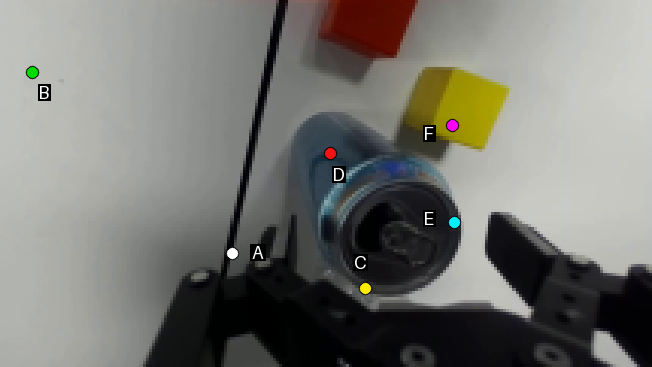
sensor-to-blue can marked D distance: 7 inches
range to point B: 10 inches
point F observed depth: 10 inches
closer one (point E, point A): point E
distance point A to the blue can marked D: 7 inches
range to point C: 6 inches
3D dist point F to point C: 6 inches
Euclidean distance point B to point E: 12 inches
